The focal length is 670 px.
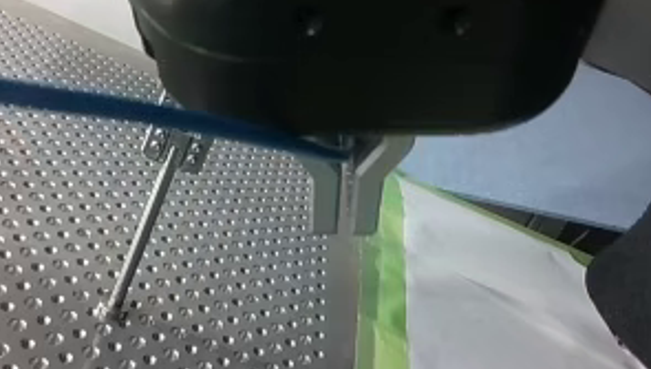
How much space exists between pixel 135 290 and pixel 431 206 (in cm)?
43.2

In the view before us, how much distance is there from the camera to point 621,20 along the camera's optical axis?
129.7 cm

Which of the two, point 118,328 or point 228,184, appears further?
point 228,184

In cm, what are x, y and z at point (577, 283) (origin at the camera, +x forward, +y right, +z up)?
(78.9, 28.9, -11.4)

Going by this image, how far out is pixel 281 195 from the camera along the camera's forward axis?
2.021 feet

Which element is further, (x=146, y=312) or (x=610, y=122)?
(x=610, y=122)

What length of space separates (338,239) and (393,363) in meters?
0.150

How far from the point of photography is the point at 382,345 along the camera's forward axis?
47.6cm

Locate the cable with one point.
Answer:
(40, 98)

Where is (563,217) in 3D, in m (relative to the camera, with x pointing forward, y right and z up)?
(0.863, 0.300, -0.042)

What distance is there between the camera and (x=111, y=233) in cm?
44.8

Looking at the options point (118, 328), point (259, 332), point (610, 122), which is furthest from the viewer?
point (610, 122)

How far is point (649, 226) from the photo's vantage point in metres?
0.800

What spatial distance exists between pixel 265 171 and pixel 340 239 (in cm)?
11.0

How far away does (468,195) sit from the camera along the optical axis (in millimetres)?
857

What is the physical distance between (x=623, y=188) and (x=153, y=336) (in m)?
0.759

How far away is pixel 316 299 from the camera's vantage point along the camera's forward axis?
49.1 centimetres

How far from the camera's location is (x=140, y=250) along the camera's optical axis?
0.369m
